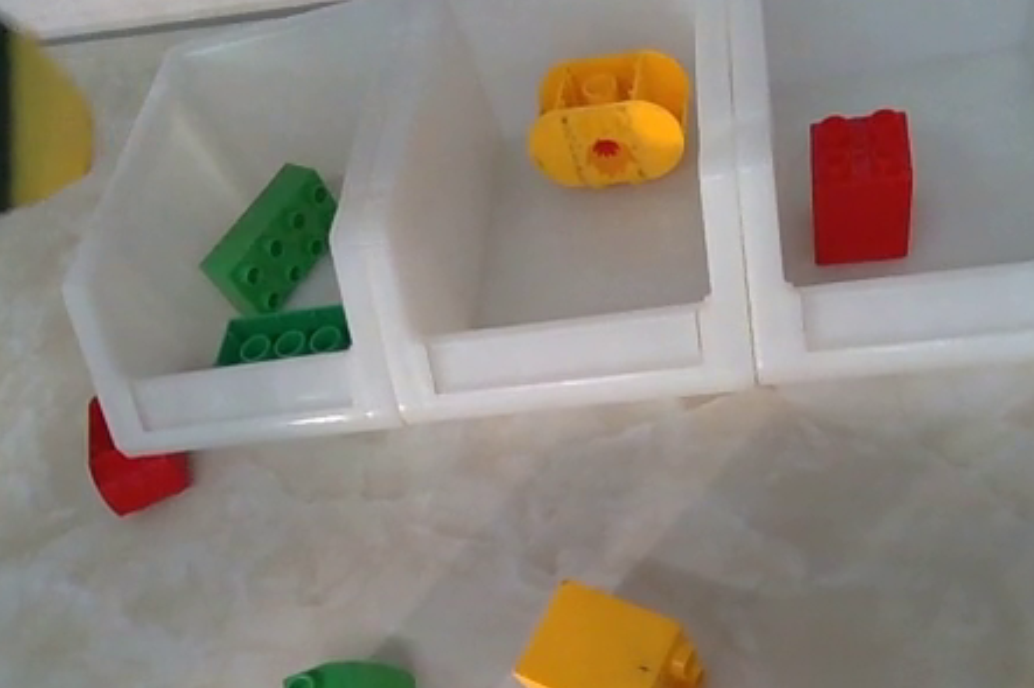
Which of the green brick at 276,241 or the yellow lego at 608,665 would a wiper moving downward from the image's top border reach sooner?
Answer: the green brick
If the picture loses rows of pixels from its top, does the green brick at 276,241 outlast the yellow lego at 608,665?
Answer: no
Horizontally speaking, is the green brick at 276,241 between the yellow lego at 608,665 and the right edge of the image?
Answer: no
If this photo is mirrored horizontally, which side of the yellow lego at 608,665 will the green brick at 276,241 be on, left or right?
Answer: right
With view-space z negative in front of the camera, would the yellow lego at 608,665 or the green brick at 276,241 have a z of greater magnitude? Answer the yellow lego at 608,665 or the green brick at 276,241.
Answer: the green brick
